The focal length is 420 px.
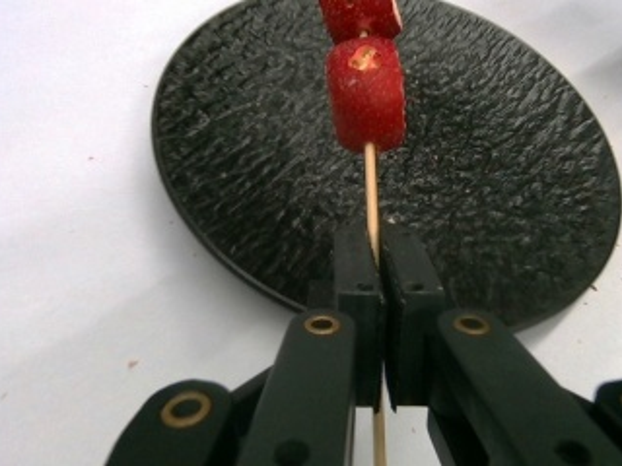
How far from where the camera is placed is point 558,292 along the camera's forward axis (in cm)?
15.1

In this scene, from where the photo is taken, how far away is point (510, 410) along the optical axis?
0.052 metres

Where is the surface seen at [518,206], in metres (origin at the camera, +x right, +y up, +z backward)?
(0.091, 0.012, -0.181)

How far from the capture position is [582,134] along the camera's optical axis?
0.199 metres

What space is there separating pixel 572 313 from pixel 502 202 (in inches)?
2.14

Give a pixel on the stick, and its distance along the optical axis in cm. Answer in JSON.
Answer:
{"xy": [370, 191], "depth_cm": 10.9}

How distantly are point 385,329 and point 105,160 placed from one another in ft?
0.503

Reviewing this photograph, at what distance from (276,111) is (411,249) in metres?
0.126

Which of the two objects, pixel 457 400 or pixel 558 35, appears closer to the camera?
pixel 457 400

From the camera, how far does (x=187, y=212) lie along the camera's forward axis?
5.86 inches

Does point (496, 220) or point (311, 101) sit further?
point (311, 101)

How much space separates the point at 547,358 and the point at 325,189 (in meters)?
0.110

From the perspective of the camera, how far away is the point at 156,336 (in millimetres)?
149

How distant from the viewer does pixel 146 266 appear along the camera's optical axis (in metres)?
0.163

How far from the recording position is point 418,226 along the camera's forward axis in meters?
0.173

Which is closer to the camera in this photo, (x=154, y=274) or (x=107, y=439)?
(x=107, y=439)

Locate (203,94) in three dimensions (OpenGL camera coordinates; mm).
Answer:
(-47, 61, -187)

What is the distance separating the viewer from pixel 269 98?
0.199 meters
